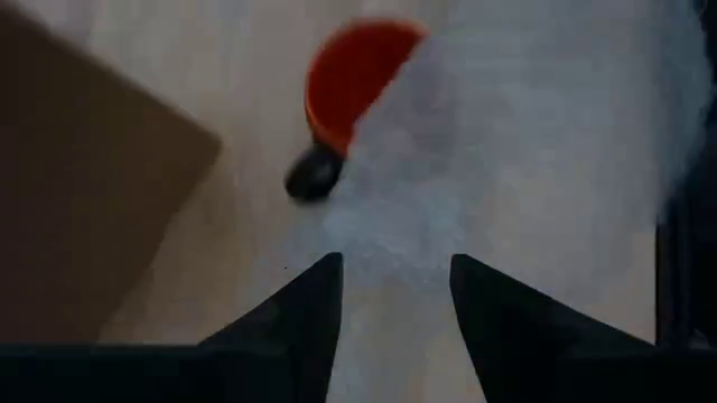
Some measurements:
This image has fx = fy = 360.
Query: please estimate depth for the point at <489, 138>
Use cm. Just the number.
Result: 29.2
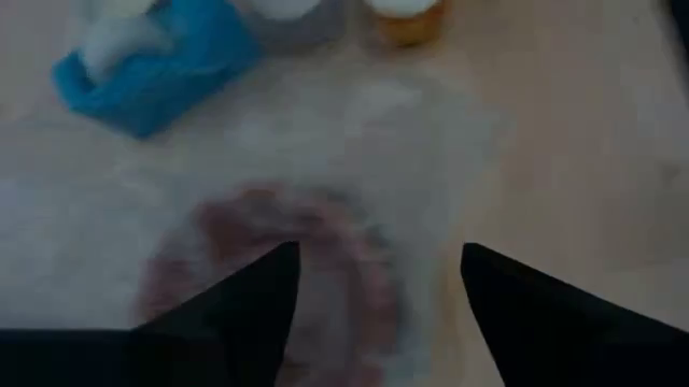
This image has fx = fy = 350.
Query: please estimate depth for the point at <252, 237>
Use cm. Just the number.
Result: 23.2
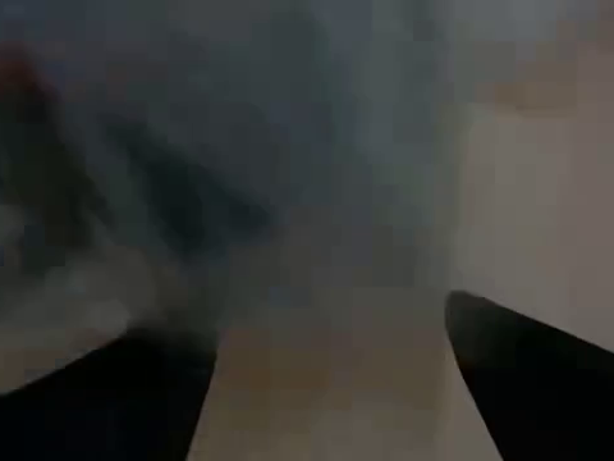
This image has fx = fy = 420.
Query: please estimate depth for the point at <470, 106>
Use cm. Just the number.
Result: 16.2
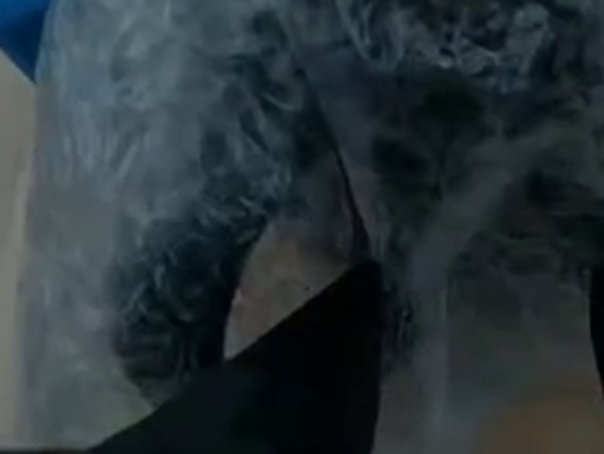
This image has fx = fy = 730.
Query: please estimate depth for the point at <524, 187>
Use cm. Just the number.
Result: 9.7
